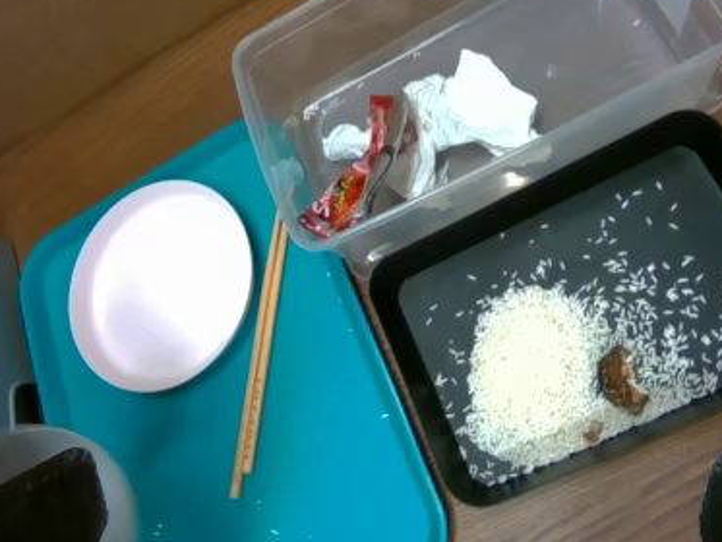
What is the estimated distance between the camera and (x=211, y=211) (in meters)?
0.571

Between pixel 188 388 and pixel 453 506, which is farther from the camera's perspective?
pixel 188 388

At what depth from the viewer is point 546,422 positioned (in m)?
0.435

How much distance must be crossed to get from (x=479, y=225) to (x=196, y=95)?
1.047ft

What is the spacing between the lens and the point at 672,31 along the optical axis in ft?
1.468

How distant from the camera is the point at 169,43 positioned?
25.00 inches

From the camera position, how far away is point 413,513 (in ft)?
1.492

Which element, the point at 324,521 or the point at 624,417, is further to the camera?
the point at 324,521

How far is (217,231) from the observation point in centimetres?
56.5

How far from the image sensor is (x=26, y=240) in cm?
65.0

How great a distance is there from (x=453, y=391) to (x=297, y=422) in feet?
0.420

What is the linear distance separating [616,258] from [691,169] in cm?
8.4

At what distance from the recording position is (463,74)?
49.3 cm

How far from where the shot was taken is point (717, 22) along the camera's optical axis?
0.375 metres

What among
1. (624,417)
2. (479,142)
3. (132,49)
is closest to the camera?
(624,417)

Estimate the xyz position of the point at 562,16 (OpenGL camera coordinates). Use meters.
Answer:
(0.165, 0.208, -0.497)

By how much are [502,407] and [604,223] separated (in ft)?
0.505

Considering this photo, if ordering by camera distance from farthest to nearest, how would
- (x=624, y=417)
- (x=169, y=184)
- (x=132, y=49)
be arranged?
(x=132, y=49) > (x=169, y=184) > (x=624, y=417)

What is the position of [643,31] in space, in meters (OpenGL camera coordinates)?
(0.220, 0.186, -0.470)

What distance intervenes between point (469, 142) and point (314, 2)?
0.159 meters

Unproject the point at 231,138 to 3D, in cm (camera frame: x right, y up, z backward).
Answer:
(-11.7, 12.0, -57.5)

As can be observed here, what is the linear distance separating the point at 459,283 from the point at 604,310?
0.108 m

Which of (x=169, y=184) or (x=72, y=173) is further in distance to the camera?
(x=72, y=173)
